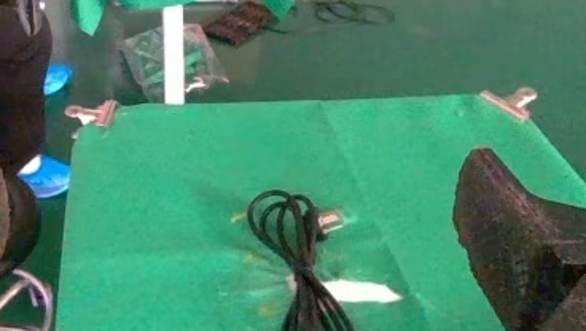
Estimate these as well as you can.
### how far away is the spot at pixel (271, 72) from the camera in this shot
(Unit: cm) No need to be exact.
approx. 231 cm

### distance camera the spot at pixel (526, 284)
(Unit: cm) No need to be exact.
approx. 12 cm

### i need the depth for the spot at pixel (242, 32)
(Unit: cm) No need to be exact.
approx. 251 cm

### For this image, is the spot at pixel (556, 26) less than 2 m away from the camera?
no

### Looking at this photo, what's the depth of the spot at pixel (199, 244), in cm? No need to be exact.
approx. 73 cm

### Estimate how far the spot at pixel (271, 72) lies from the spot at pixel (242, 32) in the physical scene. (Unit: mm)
approx. 281 mm

